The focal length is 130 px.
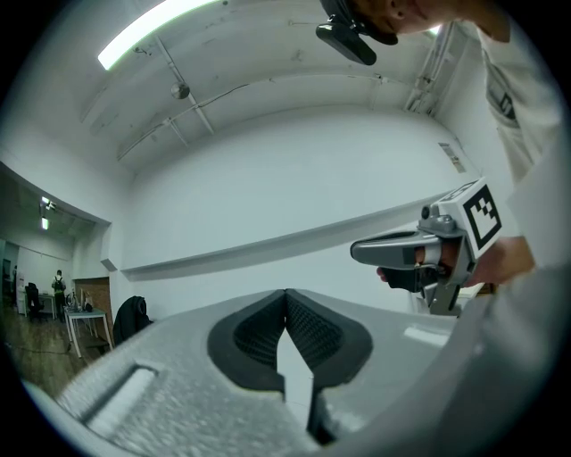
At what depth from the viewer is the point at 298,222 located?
2.864ft

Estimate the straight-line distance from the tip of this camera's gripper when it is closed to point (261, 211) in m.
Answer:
0.84

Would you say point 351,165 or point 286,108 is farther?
point 286,108

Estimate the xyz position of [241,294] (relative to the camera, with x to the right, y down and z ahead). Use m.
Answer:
(-0.323, 0.508, 0.920)

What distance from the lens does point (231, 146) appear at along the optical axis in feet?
3.58

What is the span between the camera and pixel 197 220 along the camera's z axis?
0.95 metres

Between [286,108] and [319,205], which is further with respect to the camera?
[286,108]

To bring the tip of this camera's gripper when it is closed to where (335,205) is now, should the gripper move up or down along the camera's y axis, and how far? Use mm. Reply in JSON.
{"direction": "up", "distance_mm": 195}

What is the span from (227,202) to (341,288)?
105.3 centimetres

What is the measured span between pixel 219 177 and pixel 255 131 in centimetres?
56.4

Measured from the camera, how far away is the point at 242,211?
932 millimetres

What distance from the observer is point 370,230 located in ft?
3.14

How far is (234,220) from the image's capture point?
0.92 meters

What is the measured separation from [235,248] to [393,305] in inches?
50.70

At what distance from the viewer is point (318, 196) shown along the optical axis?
0.90 m

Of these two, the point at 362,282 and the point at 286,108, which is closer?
the point at 362,282

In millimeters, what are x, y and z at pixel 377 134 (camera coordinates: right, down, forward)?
(886, -877, 972)

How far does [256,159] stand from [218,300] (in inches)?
46.29

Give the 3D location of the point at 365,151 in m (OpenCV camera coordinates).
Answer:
(0.680, -0.634, 0.942)

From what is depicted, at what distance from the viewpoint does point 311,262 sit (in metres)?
0.94

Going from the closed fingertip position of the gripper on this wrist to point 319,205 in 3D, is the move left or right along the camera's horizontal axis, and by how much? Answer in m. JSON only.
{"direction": "right", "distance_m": 0.231}

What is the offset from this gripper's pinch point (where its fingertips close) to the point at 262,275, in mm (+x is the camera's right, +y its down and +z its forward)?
(-167, 306, 835)

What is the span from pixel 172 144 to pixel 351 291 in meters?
2.31

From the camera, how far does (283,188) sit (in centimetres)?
93.8

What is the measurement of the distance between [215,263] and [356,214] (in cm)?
111.9
